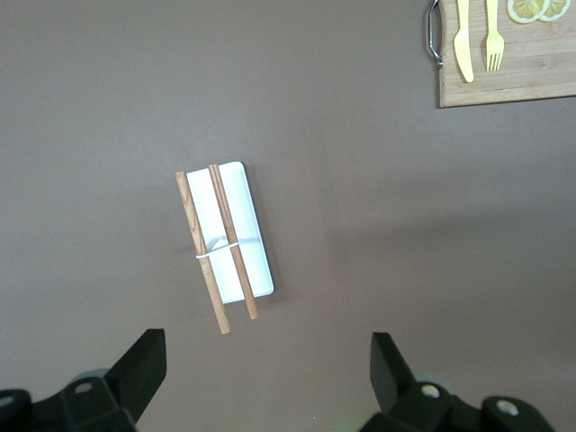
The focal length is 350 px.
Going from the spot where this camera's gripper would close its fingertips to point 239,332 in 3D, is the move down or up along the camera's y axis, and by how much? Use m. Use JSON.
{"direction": "down", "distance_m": 0.147}

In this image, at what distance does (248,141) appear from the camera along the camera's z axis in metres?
0.59

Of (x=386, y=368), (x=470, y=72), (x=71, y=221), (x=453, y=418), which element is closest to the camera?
(x=453, y=418)

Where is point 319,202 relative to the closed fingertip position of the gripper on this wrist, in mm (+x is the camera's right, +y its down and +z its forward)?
(60, -93, 439)

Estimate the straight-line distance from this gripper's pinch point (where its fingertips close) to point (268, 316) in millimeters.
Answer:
490

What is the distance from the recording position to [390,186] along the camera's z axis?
0.60 meters

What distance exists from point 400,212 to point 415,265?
0.10 meters

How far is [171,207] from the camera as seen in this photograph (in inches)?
24.06

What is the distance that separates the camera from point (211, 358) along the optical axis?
0.66 meters

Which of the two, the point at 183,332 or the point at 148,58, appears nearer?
the point at 148,58

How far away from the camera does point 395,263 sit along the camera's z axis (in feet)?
2.02

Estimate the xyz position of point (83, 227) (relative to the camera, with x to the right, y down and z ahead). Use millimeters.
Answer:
(-372, 13, 620)

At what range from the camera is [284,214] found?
608 millimetres

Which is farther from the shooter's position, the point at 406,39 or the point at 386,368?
the point at 406,39

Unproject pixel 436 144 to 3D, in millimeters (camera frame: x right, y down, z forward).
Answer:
(243, -126, 582)

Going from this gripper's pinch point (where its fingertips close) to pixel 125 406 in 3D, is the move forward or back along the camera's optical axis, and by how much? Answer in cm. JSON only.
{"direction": "back", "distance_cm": 4.6}

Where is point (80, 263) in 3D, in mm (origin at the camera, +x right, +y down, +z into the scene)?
(-383, 79, 631)

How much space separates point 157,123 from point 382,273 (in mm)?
466

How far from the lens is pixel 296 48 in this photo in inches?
22.16

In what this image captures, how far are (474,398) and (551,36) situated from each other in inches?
25.08

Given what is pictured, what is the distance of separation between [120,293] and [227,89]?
0.41 meters

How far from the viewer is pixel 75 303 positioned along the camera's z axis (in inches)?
25.35

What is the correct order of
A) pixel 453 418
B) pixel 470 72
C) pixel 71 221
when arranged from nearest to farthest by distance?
pixel 453 418
pixel 470 72
pixel 71 221

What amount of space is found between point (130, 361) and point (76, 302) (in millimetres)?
631

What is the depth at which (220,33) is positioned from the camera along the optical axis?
562 millimetres

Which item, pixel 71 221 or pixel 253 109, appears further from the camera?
pixel 71 221

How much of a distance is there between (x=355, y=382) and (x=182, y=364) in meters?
0.33
